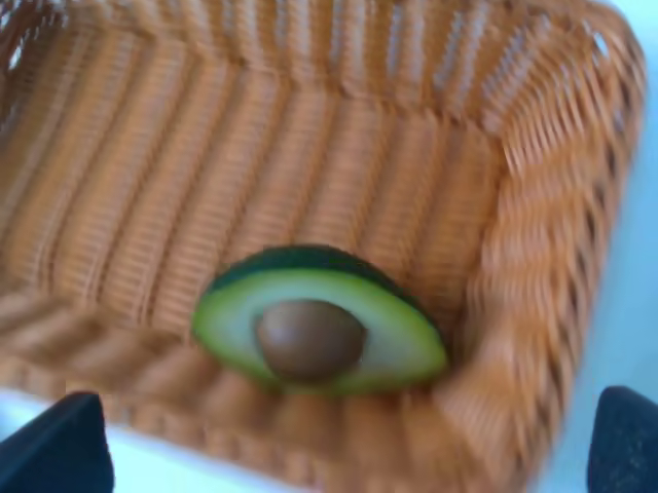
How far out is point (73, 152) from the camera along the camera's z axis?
0.283 m

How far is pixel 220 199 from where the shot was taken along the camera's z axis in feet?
0.883

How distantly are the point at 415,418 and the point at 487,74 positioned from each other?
138mm

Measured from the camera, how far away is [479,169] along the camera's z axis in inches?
10.44

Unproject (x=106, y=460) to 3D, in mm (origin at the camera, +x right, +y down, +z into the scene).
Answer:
(-41, 39, 117)

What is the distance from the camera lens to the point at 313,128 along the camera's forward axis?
0.273m

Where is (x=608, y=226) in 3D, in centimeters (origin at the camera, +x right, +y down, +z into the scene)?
(8.8, -0.8, 19.5)

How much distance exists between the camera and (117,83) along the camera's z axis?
0.943 ft

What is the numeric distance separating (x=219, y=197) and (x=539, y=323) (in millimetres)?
142

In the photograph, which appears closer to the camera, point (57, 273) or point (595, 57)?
point (595, 57)

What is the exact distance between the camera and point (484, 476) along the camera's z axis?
0.615 ft

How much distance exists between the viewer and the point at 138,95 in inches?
11.21

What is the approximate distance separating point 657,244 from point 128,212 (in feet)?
0.744

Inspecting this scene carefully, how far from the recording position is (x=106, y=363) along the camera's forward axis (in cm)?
23.0

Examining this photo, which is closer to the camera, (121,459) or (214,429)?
(214,429)

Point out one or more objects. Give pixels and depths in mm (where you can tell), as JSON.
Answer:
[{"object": "avocado", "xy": [319, 324]}, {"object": "basket floor", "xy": [308, 134], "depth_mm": 273}]

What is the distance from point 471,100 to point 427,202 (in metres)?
0.046

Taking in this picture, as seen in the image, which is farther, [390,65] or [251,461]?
[390,65]
